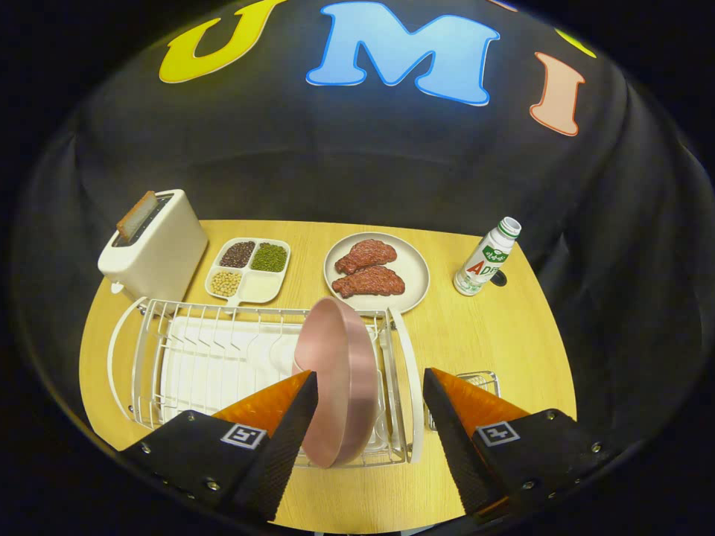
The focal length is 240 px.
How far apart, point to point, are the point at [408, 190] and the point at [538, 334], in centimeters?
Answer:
48.5 centimeters
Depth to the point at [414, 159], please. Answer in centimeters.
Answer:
47.5 centimeters
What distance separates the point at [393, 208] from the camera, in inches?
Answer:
23.1 inches
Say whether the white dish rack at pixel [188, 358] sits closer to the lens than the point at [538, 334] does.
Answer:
yes
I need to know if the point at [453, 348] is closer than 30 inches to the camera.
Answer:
yes
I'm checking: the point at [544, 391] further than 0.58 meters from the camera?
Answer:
no
